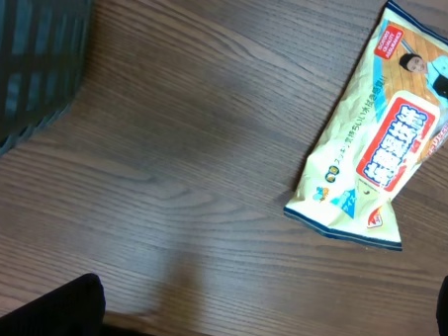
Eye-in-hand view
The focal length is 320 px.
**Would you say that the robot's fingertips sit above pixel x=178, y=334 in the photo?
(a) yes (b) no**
(a) yes

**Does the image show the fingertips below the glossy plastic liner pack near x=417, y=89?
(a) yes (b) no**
(a) yes

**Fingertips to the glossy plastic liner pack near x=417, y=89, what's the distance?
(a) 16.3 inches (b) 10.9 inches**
(b) 10.9 inches

